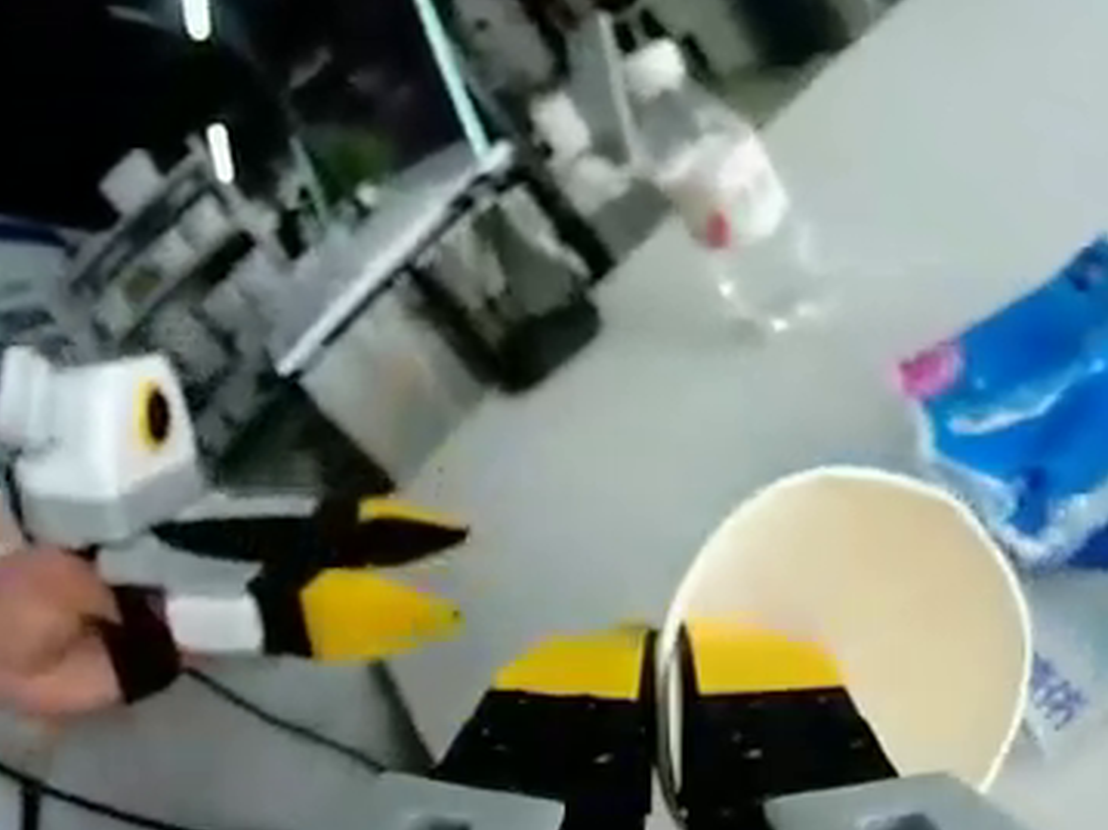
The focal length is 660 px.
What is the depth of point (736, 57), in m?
3.79
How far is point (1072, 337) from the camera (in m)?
0.20
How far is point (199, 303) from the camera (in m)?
3.50
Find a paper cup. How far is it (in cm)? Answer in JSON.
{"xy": [865, 563], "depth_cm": 11.7}
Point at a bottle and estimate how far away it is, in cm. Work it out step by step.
Location: (699, 152)
Opposite edges: (677, 210), (766, 154)
Size in pixels = √((766 - 677)² + (210 - 154)²) = 105 px
Real size ≈ 5.6 cm
Depth = focal length · real size / size in pixels = 660 · 5.6 / 105 = 35.2 cm
